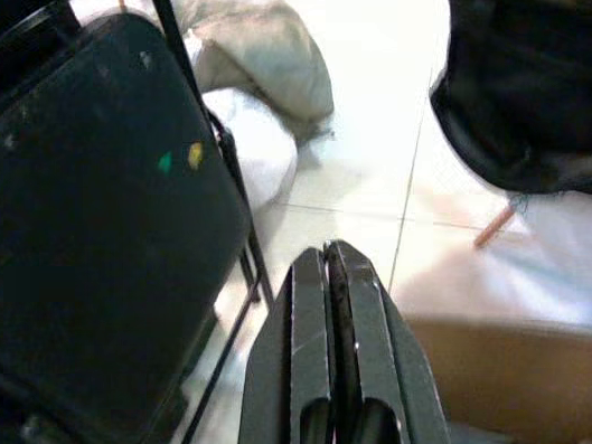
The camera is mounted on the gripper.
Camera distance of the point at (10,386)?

Approx. 0.358 metres

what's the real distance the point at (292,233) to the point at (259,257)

Approx. 0.331 metres

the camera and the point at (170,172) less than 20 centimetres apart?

No

